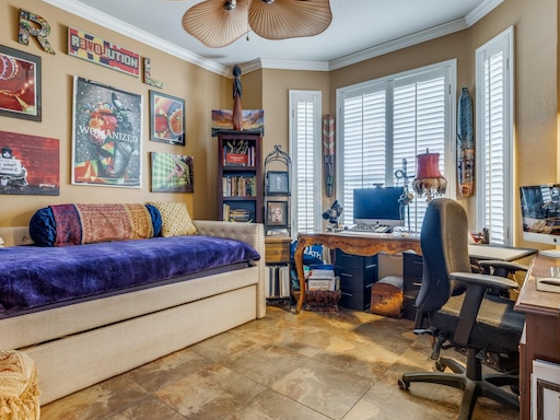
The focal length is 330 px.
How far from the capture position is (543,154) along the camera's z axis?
239 cm

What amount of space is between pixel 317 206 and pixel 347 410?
2682mm

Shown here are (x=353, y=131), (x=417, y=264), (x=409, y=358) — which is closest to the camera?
(x=409, y=358)

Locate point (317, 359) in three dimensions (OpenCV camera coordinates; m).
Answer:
(0.25, 1.00, 2.20)

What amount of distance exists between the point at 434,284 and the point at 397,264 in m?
2.03

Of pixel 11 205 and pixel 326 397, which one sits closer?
pixel 326 397

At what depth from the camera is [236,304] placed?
9.09 feet

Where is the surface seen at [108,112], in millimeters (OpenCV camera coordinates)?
(-1641, -939, 3093)

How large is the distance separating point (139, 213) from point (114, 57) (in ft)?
5.09

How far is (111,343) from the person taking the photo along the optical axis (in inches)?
77.1

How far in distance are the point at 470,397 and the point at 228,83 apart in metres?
4.13

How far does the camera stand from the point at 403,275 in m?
3.35

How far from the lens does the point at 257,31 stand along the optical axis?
2.05 metres

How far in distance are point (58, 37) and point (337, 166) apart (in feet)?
10.0

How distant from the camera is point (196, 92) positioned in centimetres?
395

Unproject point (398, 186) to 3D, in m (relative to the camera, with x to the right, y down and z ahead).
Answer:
(1.25, -0.25, 3.46)

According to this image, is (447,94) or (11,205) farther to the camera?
(447,94)

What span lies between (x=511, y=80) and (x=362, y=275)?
2049mm

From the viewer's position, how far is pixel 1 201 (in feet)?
8.10

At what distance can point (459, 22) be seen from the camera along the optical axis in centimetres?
316

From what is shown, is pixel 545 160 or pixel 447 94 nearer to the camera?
pixel 545 160

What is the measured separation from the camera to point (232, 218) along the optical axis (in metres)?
3.74

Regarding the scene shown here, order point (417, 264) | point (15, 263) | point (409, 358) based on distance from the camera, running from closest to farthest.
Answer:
point (15, 263)
point (409, 358)
point (417, 264)
